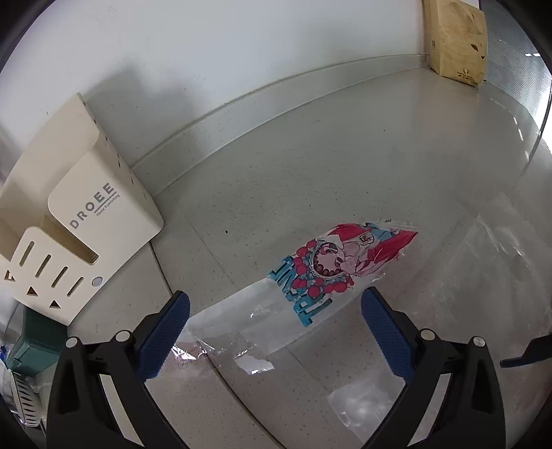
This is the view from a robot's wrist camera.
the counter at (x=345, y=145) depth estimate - 229 mm
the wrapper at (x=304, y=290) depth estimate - 120 mm
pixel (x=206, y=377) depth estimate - 120 mm
